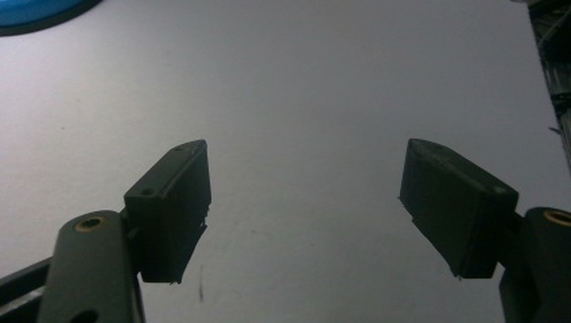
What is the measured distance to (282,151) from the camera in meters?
0.164

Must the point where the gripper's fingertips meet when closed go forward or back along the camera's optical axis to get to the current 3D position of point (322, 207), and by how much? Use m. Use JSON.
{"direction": "forward", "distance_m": 0.033}

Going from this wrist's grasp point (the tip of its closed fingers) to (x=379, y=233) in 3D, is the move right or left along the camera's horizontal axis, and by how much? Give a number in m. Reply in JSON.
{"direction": "right", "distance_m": 0.036}

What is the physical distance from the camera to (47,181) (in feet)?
0.519

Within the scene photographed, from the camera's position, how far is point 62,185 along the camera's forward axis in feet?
0.514

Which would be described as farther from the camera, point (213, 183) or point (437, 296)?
point (213, 183)

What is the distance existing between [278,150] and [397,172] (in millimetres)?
66

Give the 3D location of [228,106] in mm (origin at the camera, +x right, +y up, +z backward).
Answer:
(-35, 34, -182)

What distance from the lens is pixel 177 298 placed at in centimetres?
12.5

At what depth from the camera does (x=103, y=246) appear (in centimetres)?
6.0

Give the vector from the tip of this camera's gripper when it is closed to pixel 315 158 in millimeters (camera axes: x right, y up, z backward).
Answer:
(8, 11, -49)

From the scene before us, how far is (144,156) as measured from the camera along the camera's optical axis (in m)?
0.164

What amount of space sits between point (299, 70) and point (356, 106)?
4.7 cm

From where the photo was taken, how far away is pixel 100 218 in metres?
0.069

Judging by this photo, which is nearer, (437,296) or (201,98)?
(437,296)

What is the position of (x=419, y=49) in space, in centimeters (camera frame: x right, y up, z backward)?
(9.5, 8.0, -20.5)

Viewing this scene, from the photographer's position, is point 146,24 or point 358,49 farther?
point 146,24

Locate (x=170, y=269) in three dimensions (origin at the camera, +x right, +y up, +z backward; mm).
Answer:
(-28, -27, -72)

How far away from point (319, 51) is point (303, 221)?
4.94 inches

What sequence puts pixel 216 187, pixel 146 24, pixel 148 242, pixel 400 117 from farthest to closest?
1. pixel 146 24
2. pixel 400 117
3. pixel 216 187
4. pixel 148 242

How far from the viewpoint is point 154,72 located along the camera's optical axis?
20.1 cm

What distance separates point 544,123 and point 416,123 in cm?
7.3

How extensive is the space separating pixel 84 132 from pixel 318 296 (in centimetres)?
16.3

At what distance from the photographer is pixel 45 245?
140 mm

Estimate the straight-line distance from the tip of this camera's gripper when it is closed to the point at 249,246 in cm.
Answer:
4.7

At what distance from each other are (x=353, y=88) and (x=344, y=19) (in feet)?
0.238

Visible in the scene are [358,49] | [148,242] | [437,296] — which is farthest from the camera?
[358,49]
